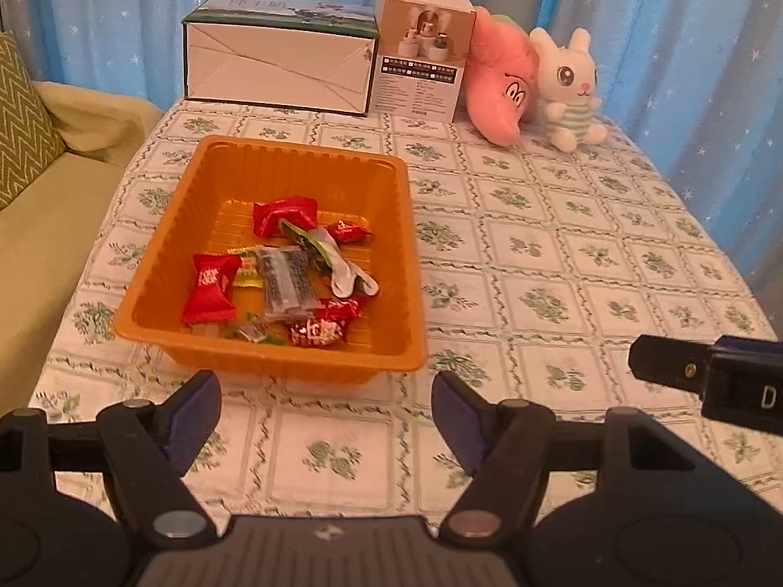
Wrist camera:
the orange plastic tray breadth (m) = 0.215
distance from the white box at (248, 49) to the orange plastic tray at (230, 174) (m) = 0.248
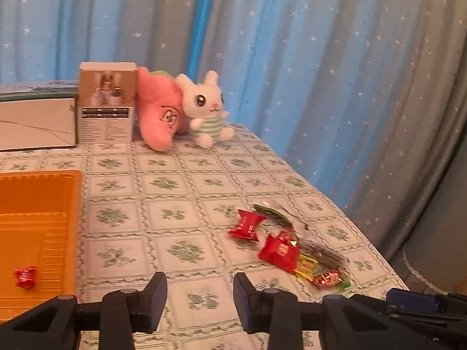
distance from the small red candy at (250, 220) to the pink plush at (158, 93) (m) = 0.397
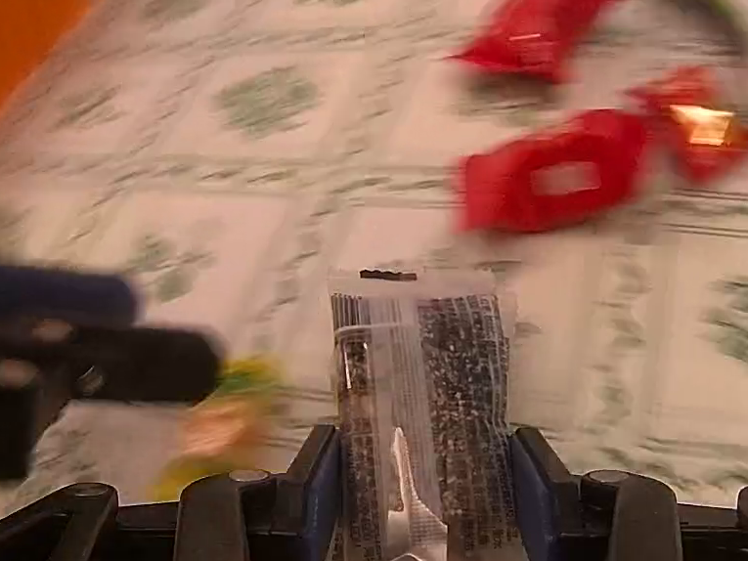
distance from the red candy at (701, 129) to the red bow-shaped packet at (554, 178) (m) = 0.053
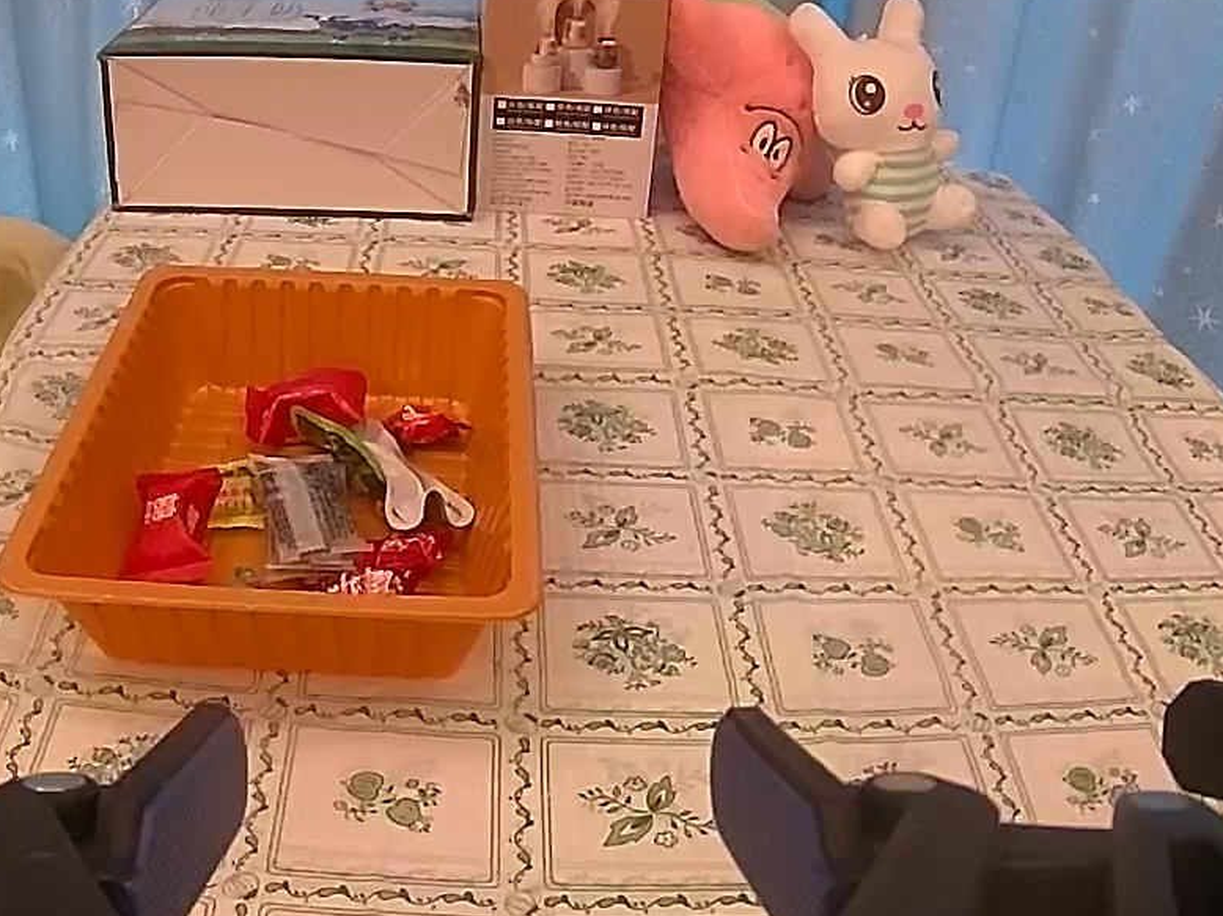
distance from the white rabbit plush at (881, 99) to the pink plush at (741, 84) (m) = 0.108
